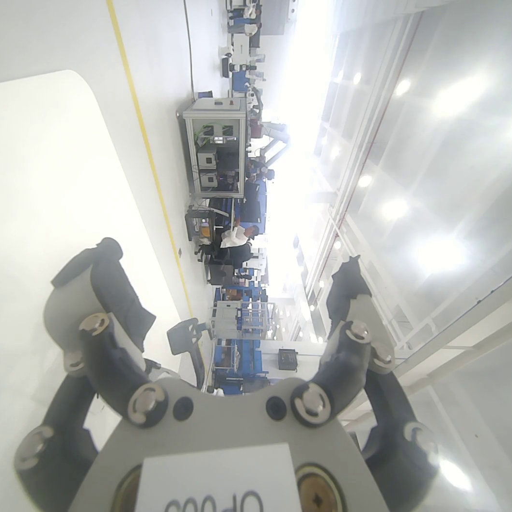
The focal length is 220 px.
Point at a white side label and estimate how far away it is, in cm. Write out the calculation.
Pixel: (254, 479)
Opposite edges: (141, 477), (295, 477)
Apparent size = 295 - 141 = 154 px
Real size: about 3.8 cm
Distance from the camera = focal length * real size / apparent size = 220 * 3.8 / 154 = 5.4 cm
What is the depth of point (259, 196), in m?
3.587
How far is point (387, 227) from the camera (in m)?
4.404
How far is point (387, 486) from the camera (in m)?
0.062
